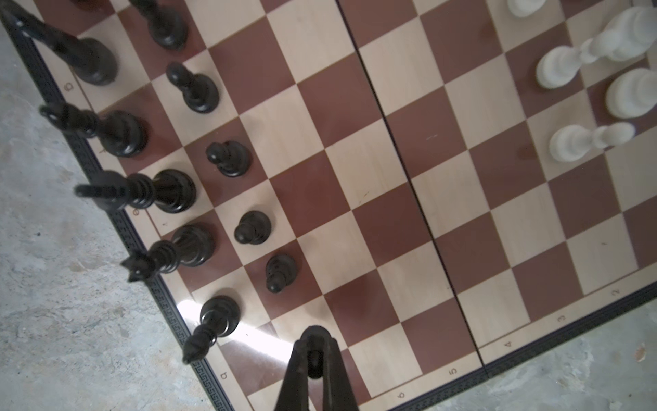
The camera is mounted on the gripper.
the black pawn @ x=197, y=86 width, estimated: 0.013 m
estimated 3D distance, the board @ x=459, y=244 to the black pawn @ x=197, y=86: 0.145 m
